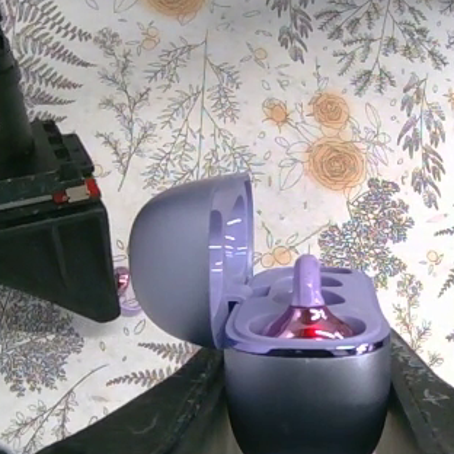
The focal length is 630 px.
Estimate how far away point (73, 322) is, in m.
0.36
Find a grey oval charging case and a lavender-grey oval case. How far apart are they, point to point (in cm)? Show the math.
Grey oval charging case: pixel (304, 384), depth ≈ 9.5 cm
Lavender-grey oval case: pixel (189, 248), depth ≈ 9.7 cm
Difference in the image plane ≈ 2.7 cm
Depth difference = 9.7 - 9.5 = 0.2 cm
Distance = √(difference in the image plane² + depth difference²) = √(2.7² + 0.2²) = 2.7 cm
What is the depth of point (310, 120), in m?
0.44
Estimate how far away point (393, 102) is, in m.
0.46
